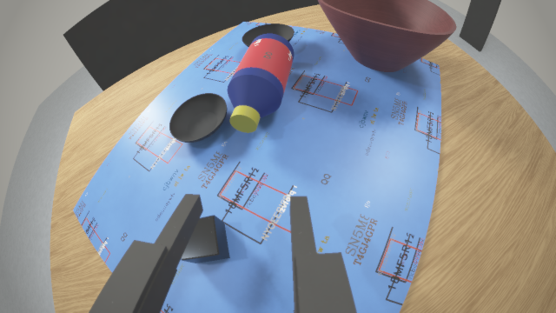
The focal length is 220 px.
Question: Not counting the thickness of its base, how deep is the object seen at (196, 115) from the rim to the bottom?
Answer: approximately 19 mm

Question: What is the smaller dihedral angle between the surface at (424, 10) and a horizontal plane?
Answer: approximately 65°

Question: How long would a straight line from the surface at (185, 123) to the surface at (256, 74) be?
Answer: approximately 127 mm

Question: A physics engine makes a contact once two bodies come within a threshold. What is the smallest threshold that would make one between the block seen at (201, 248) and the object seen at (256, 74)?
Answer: approximately 98 mm

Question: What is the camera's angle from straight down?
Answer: approximately 32°

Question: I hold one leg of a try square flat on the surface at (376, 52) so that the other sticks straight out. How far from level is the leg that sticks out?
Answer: approximately 31°

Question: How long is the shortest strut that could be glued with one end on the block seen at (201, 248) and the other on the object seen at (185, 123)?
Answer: approximately 96 mm

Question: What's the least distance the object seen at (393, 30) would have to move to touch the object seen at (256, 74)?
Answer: approximately 66 mm

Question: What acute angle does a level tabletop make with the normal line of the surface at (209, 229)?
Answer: approximately 89°

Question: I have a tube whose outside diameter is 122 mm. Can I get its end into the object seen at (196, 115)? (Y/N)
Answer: N

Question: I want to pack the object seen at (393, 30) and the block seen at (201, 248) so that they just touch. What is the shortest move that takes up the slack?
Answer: approximately 252 mm

